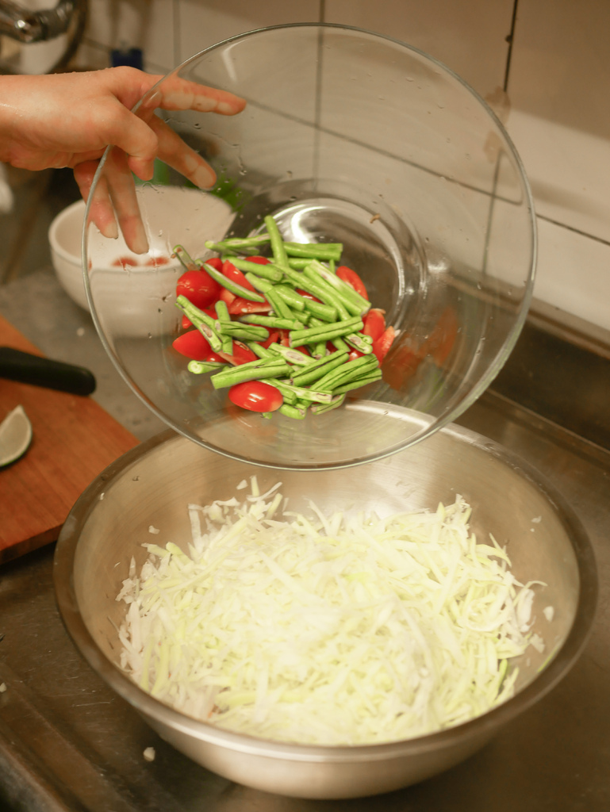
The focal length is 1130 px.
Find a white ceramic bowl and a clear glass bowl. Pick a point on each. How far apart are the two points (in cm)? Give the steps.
White ceramic bowl: pixel (132, 270), depth ≈ 73.1 cm
Clear glass bowl: pixel (346, 189), depth ≈ 78.7 cm
Difference across the image ≈ 15.5 cm
Depth difference = 78.7 - 73.1 = 5.6 cm
Straight-line distance = sqrt(difference across the image^2 + depth difference^2) = sqrt(15.5^2 + 5.6^2) = 16.5 cm
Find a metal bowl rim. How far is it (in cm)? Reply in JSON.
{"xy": [326, 752], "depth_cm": 54.9}
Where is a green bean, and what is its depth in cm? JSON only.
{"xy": [247, 373], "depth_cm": 74.1}
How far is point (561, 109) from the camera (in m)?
0.812
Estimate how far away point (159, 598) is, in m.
0.697
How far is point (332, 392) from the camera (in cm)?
74.0
